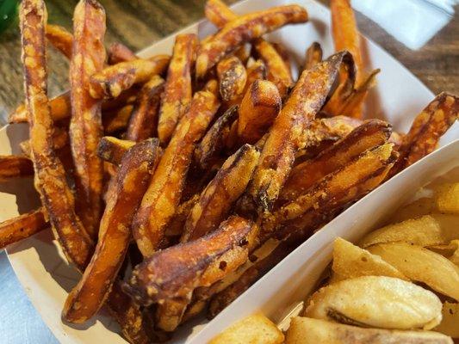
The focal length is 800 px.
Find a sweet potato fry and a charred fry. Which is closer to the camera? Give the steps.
Sweet potato fry: pixel (113, 232), depth ≈ 31.4 cm
Charred fry: pixel (176, 86), depth ≈ 36.3 cm
Depths: 31.4 < 36.3
Answer: sweet potato fry
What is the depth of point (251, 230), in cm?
30.1
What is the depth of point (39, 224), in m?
0.35
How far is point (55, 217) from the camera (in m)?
0.33
